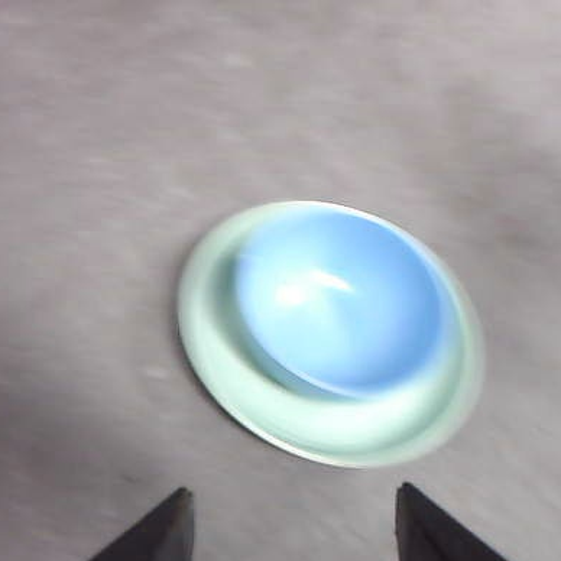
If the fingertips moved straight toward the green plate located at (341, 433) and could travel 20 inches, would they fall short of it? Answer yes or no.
No.
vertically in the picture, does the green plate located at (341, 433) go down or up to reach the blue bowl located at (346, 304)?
Up.
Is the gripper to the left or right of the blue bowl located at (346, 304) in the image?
Left.
